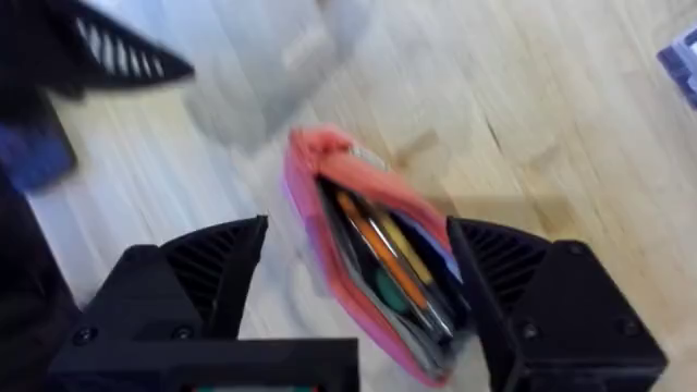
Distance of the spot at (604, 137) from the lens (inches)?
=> Approximately 13.7 inches.
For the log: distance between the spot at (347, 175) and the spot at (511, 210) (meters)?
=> Approximately 0.166 meters.
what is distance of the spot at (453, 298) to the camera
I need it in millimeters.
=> Approximately 333 millimeters.
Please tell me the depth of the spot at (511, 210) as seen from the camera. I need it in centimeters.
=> Approximately 35.8 centimeters.
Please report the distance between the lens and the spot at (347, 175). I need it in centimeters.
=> Approximately 28.5 centimeters.
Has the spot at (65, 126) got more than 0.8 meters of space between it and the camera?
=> No.
